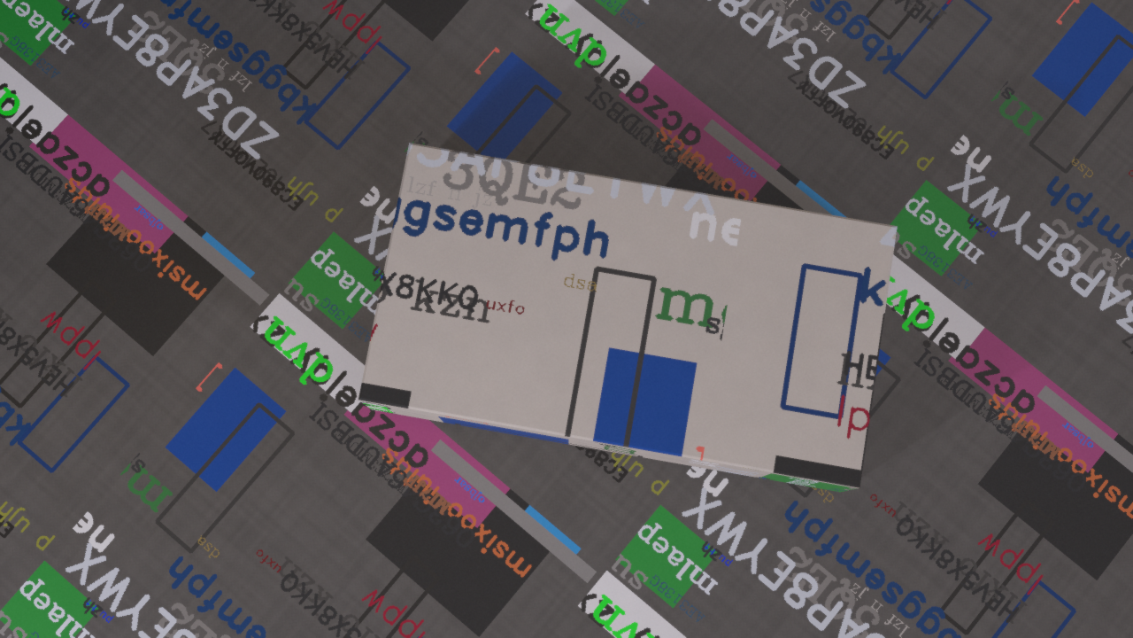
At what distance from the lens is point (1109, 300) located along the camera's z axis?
53.8 cm

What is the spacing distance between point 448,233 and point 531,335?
0.05 meters

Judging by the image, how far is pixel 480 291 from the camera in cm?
50.1

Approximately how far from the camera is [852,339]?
49.8 centimetres

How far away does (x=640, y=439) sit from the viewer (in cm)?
49.3

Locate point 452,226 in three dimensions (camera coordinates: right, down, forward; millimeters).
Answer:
(-39, -32, 504)

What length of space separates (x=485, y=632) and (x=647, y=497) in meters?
0.07

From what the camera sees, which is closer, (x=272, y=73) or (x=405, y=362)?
(x=405, y=362)

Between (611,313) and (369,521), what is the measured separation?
0.12 meters

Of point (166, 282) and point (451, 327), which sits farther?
point (166, 282)

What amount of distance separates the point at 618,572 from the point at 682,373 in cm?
8.0

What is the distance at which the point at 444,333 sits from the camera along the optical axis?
0.50 metres

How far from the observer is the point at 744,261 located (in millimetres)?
503

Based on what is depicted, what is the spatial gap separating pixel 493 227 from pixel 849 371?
0.432 feet

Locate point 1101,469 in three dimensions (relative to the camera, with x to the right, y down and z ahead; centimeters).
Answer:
(19.4, 5.4, 52.9)

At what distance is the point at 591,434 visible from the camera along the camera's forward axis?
0.49m

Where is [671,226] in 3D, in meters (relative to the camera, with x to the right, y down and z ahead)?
(0.036, -0.032, 0.504)

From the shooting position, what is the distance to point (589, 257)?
503 millimetres

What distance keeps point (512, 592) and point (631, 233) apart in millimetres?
135

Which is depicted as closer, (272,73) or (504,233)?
(504,233)

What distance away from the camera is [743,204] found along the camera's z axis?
19.91 inches
